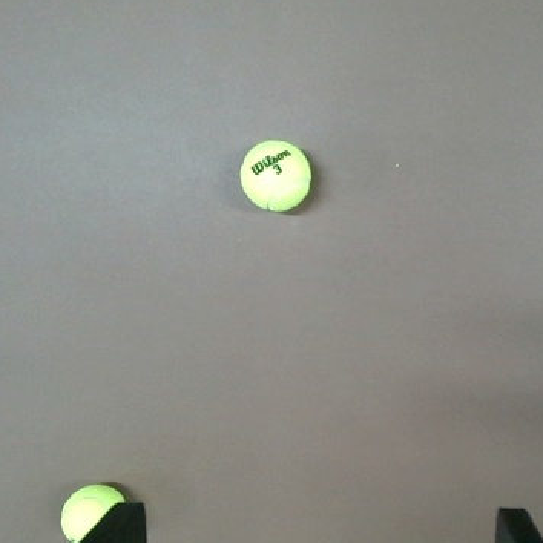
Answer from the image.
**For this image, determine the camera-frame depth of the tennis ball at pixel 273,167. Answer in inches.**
22.3 inches.

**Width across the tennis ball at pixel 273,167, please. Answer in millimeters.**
66 millimeters.

